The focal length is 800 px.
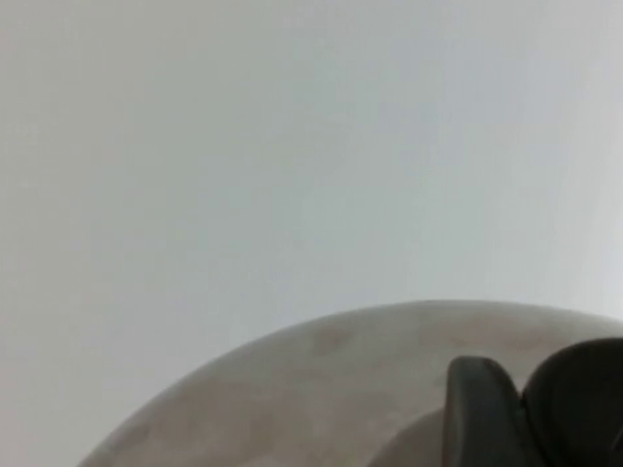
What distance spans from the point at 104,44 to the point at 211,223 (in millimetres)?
92

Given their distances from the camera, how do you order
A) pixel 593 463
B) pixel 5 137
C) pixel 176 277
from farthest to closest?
pixel 176 277
pixel 5 137
pixel 593 463

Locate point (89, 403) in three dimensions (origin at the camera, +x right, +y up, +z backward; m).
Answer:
(-0.095, -0.073, -0.347)

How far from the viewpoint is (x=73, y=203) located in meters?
0.300

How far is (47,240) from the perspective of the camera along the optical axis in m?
0.300

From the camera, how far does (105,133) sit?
0.297m

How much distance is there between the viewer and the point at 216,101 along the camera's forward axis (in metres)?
0.317

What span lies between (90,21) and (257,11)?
65 millimetres

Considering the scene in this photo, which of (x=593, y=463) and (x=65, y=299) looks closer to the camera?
(x=593, y=463)

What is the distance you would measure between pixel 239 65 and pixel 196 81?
0.058ft

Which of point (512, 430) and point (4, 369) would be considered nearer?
point (512, 430)

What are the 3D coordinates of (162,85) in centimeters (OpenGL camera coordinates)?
(-5.6, 5.6, -30.2)

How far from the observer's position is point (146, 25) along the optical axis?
288 millimetres

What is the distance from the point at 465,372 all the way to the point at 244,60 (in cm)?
22.8

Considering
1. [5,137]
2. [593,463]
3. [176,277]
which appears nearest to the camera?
[593,463]

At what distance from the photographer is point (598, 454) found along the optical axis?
0.278 ft

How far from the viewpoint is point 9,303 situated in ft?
0.986

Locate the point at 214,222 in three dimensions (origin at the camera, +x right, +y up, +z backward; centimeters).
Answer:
(-4.2, 0.5, -34.3)

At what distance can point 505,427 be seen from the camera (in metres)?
0.090

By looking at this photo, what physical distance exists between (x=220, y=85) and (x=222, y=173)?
3.8cm

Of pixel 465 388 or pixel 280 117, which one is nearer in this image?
pixel 465 388

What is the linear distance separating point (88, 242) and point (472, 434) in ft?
0.810

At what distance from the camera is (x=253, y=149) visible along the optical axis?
13.15 inches
